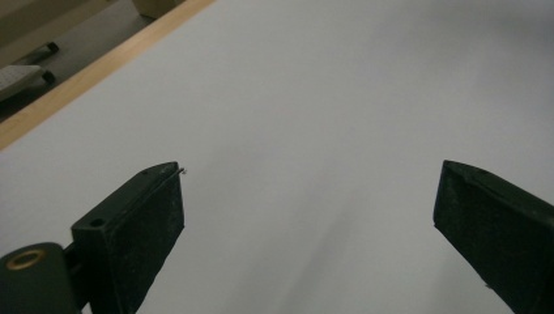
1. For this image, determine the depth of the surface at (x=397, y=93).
around 268 mm
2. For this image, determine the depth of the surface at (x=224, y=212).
around 223 mm
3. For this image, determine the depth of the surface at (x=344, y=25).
around 349 mm
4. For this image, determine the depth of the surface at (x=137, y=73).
around 357 mm
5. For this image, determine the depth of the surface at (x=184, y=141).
around 275 mm
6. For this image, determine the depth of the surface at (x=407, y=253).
around 184 mm
